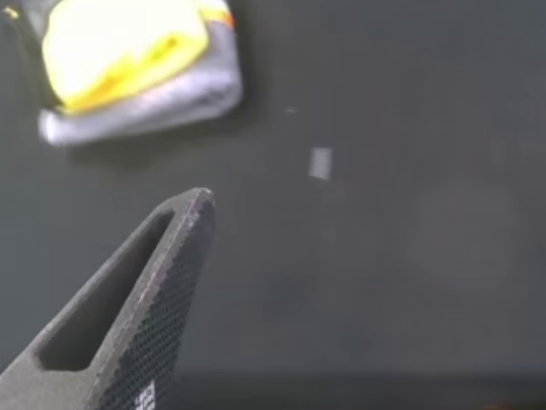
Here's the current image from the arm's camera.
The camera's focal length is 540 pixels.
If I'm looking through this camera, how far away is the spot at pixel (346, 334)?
Looks like 0.383 meters.

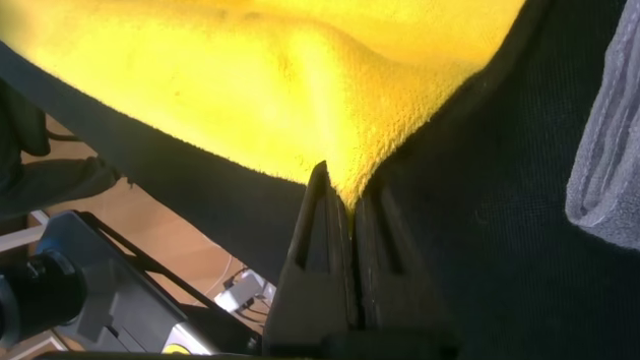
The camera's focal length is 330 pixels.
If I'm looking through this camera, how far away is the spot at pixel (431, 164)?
Looks like 0.176 meters.

